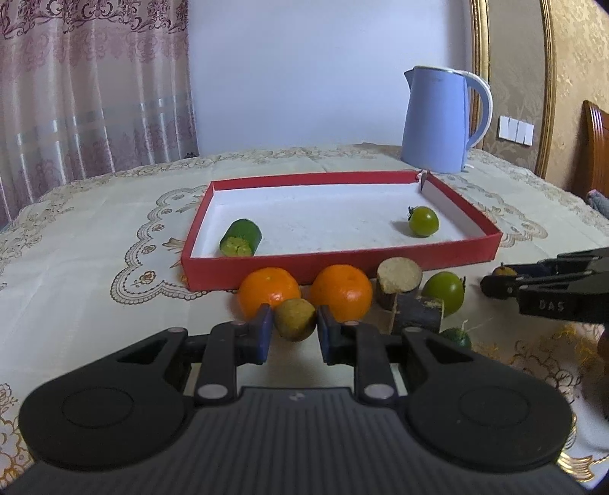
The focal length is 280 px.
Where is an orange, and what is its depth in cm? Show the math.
Location: (343, 288)
Opposite edges: (317, 275), (369, 308)
Span in pixels = √((369 − 317)² + (308 − 275)²) = 62 px
Real span ≈ 4.4 cm
Depth = focal length × real span / span in pixels = 280 × 4.4 / 62 = 19.9 cm
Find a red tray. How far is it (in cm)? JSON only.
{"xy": [362, 221], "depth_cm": 33.7}
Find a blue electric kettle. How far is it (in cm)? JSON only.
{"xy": [436, 143], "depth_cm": 52.4}
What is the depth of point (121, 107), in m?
0.806
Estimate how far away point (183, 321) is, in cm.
20.0
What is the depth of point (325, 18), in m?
0.895
